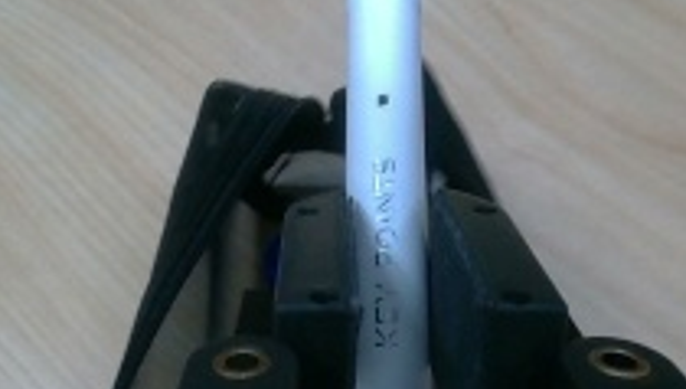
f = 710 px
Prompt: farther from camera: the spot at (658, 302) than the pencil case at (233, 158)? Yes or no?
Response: yes

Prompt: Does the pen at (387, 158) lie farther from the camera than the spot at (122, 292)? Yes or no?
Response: no

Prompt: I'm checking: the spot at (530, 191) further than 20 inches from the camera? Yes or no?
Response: no

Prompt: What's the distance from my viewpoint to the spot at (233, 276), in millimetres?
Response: It's roughly 230 millimetres from the lens.

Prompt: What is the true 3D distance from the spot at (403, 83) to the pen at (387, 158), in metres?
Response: Close to 0.013 metres.

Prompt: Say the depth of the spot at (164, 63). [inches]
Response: Estimated at 10.9 inches.

